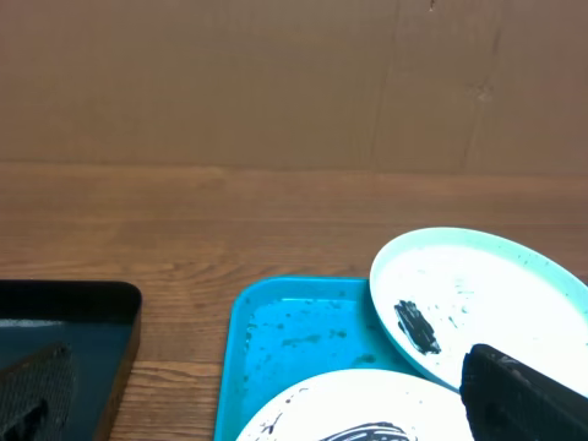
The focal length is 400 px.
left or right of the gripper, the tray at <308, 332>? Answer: right
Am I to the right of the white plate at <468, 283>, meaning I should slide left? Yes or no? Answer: no
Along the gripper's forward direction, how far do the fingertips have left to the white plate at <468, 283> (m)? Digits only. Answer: 0.225
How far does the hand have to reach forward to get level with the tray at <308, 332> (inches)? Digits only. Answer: 7.1
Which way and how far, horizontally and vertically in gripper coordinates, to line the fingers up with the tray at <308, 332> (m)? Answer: right 0.031, then down 0.150
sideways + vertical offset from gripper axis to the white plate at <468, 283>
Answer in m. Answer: right 0.179, then down 0.134
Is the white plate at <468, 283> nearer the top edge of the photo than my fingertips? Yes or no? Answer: yes
